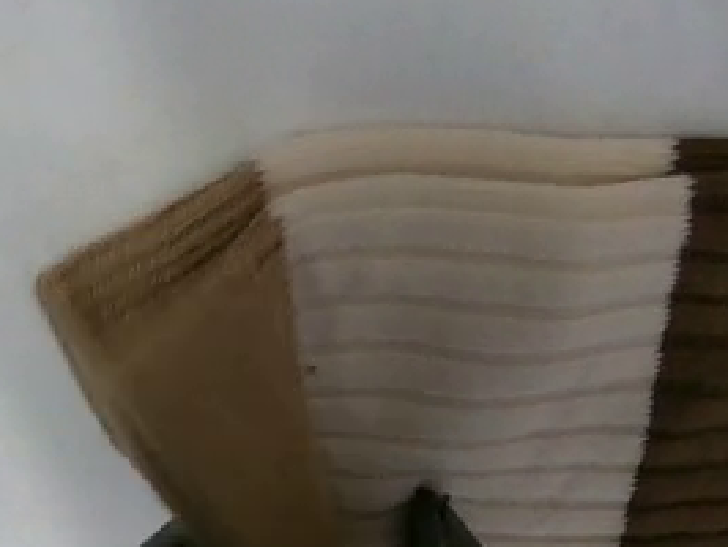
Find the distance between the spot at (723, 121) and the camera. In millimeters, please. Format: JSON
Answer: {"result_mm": 118}
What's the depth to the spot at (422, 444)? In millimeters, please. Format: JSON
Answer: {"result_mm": 137}
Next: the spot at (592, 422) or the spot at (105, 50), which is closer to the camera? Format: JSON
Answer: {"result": "spot at (105, 50)"}
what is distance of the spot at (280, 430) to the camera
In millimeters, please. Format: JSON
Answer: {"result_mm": 128}
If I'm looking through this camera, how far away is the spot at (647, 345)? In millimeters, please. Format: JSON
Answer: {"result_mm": 133}
